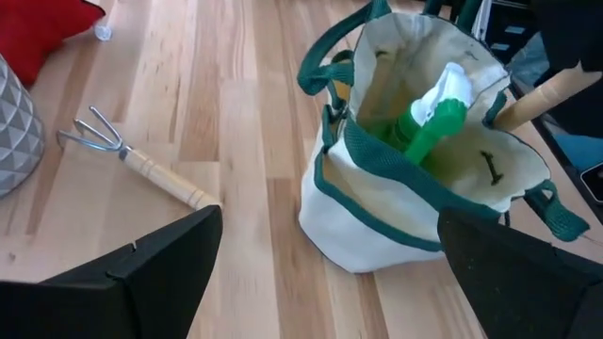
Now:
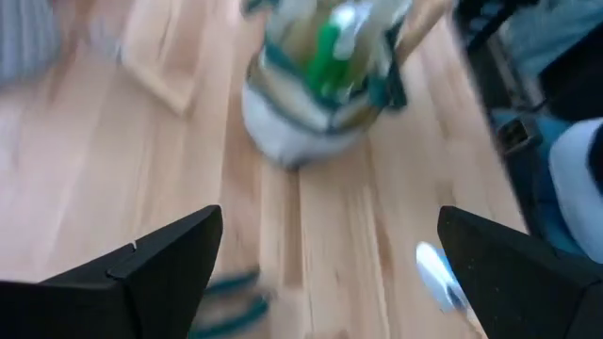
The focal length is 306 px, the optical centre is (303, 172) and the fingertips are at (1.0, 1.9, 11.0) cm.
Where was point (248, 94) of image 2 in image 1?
[316, 195]
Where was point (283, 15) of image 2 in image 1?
[358, 89]
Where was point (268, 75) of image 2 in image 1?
[349, 176]
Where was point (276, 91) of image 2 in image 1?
[366, 196]
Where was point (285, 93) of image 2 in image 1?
[381, 198]
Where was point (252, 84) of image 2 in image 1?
[324, 183]
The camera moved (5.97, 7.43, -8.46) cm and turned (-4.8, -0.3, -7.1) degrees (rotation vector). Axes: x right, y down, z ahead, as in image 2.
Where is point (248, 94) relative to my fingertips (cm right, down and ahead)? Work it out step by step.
In image 1: (316, 195)
Lens distortion: small
With the camera's turn undone = (316, 195) rotated by (4.8, 0.3, 7.1) degrees = (316, 171)
Shift in y = 171 − 94 = 77 px
Pixels from centre = 171 − 172 = -1 px
Depth = (focal length × move down − pixels from centre × move ahead) ÷ shift = (306 × 7.43 − (-1) × (-8.46)) ÷ 77 = (2273.58 − 8.46) ÷ 77 = 2265.12 ÷ 77 = 29.4 cm
Right of the camera = (x − centre x) × depth ÷ focal length = (248 − 303) × 29.4 ÷ 306 = -5.3 cm
Down from the camera = (y − centre y) × depth ÷ focal length = (94 − 172) × 29.4 ÷ 306 = -7.5 cm
Offset = (right, down, depth) − fingertips = (-5.3, -7.5, 29.4) − (1.0, 1.9, 11.0) = (-6.3, -9.4, 18.4) cm
Is that point where the fingertips would close? no
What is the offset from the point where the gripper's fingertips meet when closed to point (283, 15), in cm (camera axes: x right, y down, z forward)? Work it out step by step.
In image 1: (358, 89)
Lens distortion: small
With the camera's turn undone = (358, 89) rotated by (4.8, 0.3, 7.1) degrees = (373, 69)
Shift in x = 373 − 283 = 90 px
Pixels from centre = 373 − 303 = 70 px
Depth = (focal length × move right − pixels from centre × move ahead) ÷ shift = (306 × 5.97 − 70 × (-8.46)) ÷ 90 = (1826.82 − (-592.2)) ÷ 90 = 2419.02 ÷ 90 = 26.9 cm
Right of the camera = (x − centre x) × depth ÷ focal length = (283 − 303) × 26.9 ÷ 306 = -1.8 cm
Down from the camera = (y − centre y) × depth ÷ focal length = (15 − 172) × 26.9 ÷ 306 = -13.8 cm
Offset = (right, down, depth) − fingertips = (-1.8, -13.8, 26.9) − (1.0, 1.9, 11.0) = (-2.8, -15.7, 15.9) cm
Is that point where the fingertips would close? no
